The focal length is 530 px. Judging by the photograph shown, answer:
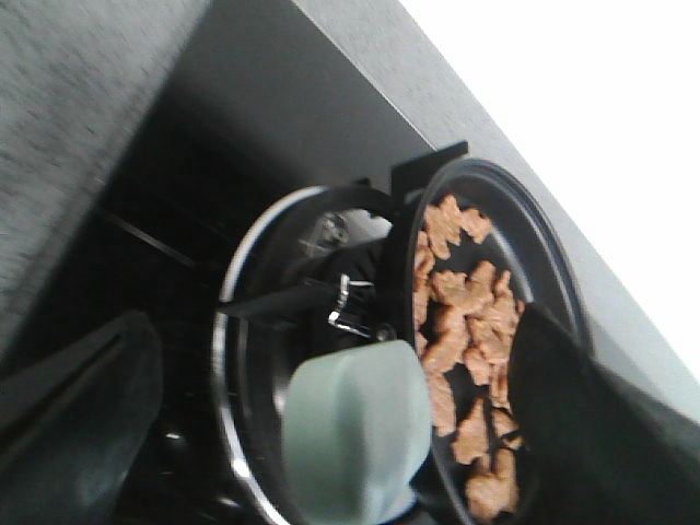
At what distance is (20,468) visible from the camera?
0.061m

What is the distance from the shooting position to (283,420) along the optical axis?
96mm

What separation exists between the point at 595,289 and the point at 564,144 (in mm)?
178

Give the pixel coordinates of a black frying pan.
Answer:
(544,246)

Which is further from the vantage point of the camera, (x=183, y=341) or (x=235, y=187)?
(x=235, y=187)

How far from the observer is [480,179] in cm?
25.0

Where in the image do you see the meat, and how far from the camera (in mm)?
(466,317), 231 mm

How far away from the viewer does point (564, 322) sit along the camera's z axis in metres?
0.286

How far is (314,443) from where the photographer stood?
3.62 inches

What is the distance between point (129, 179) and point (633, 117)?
1.351 feet

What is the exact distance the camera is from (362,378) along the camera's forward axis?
0.328 feet

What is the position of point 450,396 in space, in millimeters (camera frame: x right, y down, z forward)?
(38, 61, 209)

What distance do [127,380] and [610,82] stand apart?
444mm

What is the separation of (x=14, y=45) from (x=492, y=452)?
24.0 centimetres

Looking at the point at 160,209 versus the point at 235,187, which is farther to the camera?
the point at 235,187

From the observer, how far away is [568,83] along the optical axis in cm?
43.8

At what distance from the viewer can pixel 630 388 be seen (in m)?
0.078

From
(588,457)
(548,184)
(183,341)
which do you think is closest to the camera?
(588,457)

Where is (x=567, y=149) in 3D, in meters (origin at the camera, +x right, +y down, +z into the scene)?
(0.200, -0.083, 0.500)
